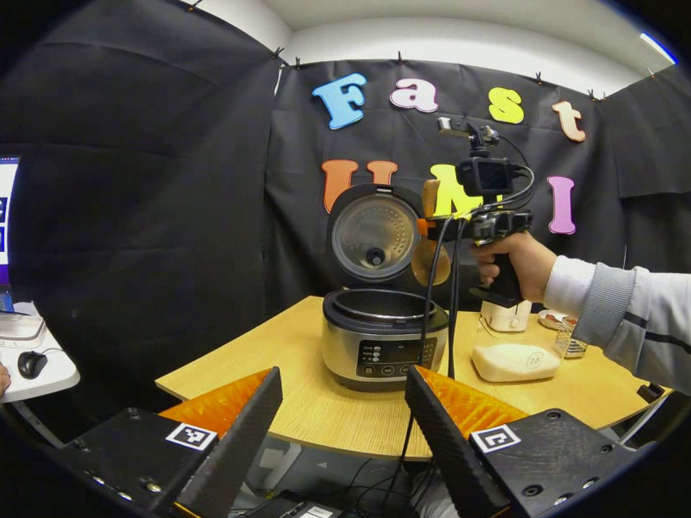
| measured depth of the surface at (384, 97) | 106.5 cm. |
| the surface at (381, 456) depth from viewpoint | 26.6 cm. |
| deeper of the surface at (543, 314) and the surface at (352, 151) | The surface at (352, 151). |
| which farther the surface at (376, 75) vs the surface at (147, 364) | The surface at (376, 75). |
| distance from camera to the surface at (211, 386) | 39.9 cm. |
